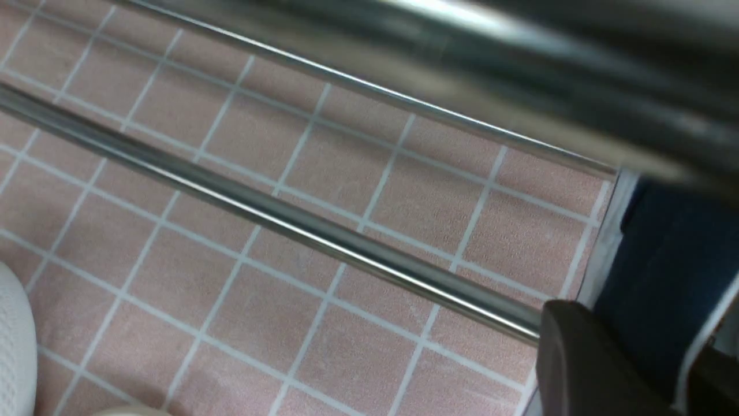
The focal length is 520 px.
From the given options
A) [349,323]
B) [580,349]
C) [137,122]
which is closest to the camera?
[580,349]

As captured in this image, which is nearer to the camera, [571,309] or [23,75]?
[571,309]

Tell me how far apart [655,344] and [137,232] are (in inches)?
10.87

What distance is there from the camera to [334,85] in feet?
0.976

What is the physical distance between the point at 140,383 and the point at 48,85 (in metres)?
0.204

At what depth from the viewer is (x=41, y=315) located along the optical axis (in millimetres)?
292

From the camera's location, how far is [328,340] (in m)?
0.259

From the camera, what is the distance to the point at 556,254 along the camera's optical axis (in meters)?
0.252

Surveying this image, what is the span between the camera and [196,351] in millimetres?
269

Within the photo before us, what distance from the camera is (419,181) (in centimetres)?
27.4

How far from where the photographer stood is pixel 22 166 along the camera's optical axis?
1.063ft

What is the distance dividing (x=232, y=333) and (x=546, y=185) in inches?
6.92

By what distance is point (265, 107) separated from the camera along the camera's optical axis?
0.994 feet

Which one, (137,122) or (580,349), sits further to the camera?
(137,122)

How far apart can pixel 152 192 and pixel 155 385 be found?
0.349 ft

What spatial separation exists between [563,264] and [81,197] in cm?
27.1

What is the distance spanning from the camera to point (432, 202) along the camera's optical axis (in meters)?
0.270

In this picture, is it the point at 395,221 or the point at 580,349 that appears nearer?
the point at 580,349

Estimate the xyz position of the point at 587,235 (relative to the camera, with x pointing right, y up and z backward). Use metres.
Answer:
(0.099, -0.009, -0.252)

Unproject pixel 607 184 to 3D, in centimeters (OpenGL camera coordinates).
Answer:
(11.1, 1.6, -25.7)

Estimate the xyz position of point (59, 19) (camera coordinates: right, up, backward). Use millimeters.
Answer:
(-214, 131, -349)

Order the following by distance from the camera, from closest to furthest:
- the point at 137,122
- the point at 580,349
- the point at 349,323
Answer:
the point at 580,349 → the point at 349,323 → the point at 137,122

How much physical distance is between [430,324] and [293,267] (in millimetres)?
77
